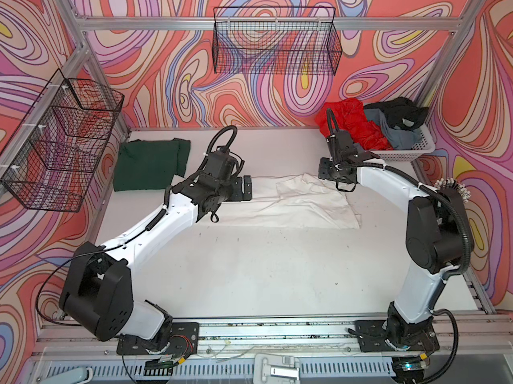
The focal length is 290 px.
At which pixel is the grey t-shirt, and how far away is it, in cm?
(398, 138), 107.6 cm
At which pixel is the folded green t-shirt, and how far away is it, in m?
(136, 168), 1.087 m
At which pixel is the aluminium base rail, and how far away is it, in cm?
(503, 354), 72.8 cm
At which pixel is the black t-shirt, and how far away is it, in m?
(402, 114), 1.135 m
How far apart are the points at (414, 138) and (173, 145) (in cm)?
92.5
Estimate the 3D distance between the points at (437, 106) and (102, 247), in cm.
115.9
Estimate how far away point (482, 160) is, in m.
0.863
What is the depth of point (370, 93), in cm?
117.9
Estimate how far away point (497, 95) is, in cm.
80.9
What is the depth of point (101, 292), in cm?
42.0
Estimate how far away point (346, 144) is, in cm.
77.5
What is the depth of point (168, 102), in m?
1.193
